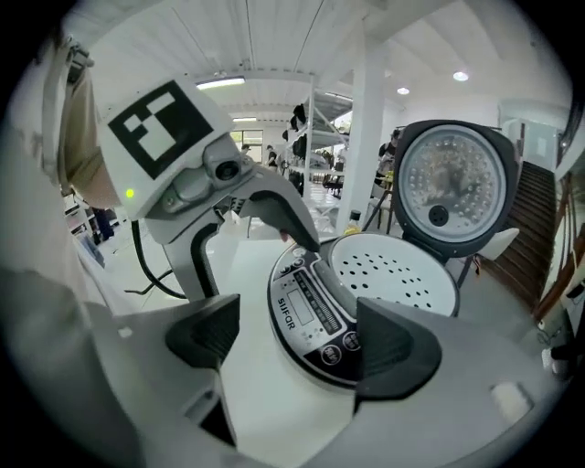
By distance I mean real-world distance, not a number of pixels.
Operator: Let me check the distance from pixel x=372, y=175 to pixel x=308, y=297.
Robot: Looks like 151.6 centimeters.
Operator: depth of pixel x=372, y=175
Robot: About 127.0 centimeters from the camera.
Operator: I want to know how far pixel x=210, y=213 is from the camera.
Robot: Its depth is about 11.4 centimeters.
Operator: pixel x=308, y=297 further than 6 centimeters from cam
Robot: Yes
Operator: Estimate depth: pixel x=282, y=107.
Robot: It's roughly 334.0 centimeters from the lens.
